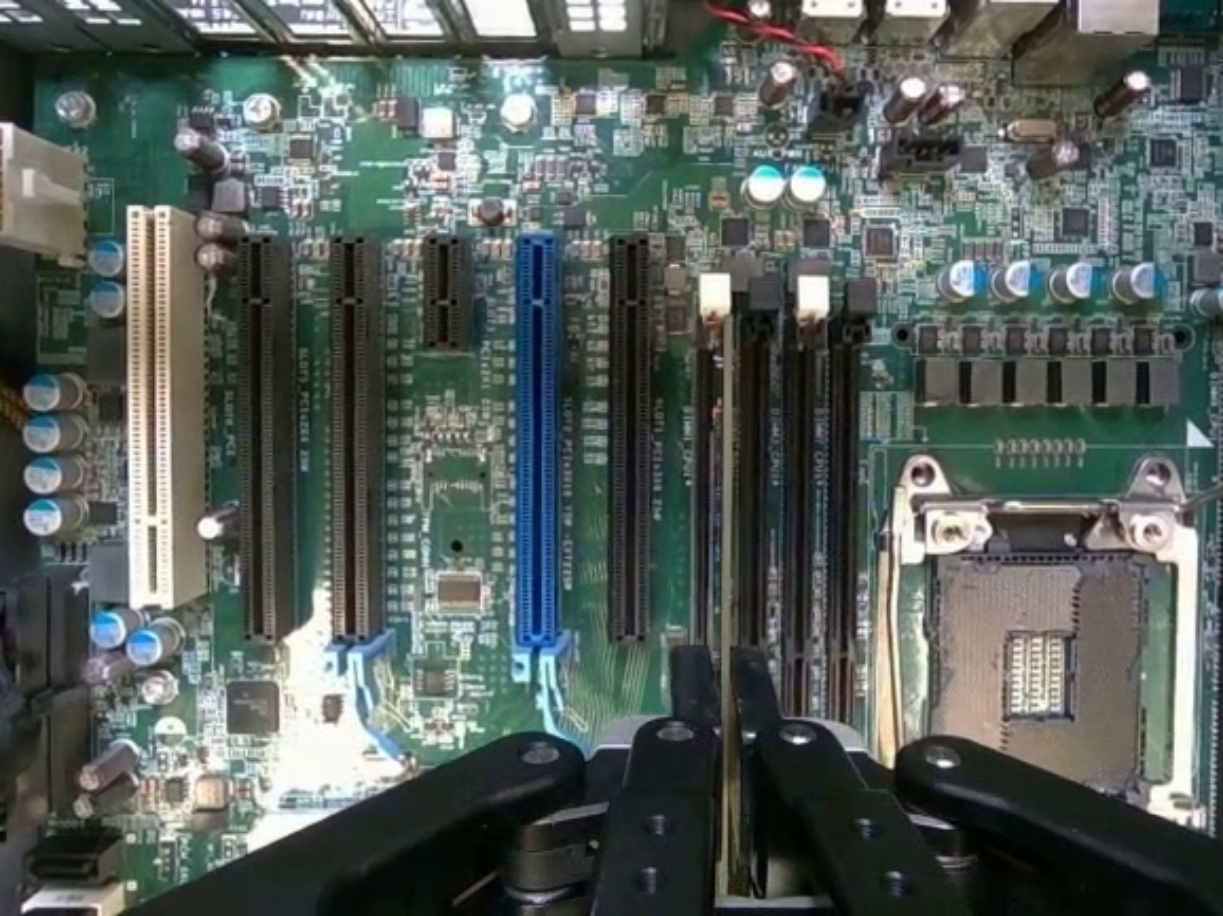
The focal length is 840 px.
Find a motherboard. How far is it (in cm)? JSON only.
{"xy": [508, 381], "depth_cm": 19.2}
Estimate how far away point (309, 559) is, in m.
0.191
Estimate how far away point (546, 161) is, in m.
0.191
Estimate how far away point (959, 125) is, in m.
0.192
